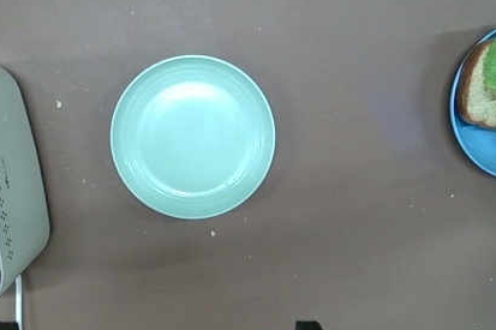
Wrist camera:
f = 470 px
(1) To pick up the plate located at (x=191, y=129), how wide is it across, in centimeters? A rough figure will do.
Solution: approx. 20 centimeters
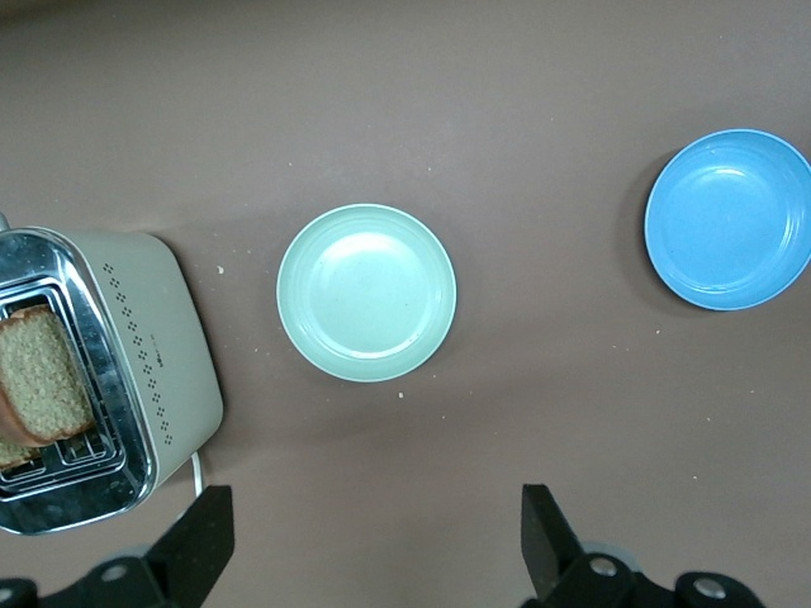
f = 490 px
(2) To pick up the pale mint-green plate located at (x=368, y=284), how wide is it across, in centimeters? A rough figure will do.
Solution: approx. 20 centimeters
